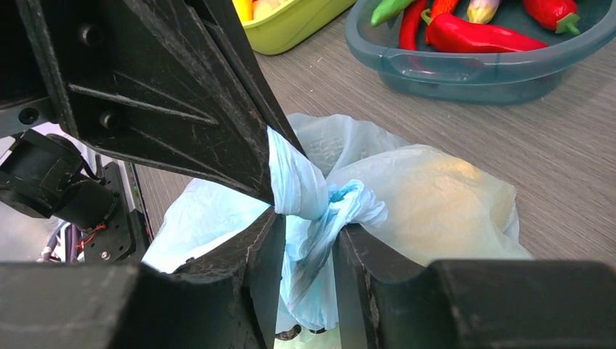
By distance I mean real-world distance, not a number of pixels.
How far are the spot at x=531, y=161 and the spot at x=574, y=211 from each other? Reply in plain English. 5.5 cm
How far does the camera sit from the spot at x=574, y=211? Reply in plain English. Around 25.1 cm.
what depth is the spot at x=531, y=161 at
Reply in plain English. The camera is 28.5 cm from the spot at x=531, y=161.
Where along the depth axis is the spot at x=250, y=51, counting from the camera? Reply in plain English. That's 10.6 cm.
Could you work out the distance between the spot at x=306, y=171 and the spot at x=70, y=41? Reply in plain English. It comes to 8.2 cm.
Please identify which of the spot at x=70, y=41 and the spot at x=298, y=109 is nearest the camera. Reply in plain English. The spot at x=70, y=41 is closer to the camera.
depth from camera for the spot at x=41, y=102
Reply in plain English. 10.5 cm.
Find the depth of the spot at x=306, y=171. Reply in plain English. Close to 11.1 cm.
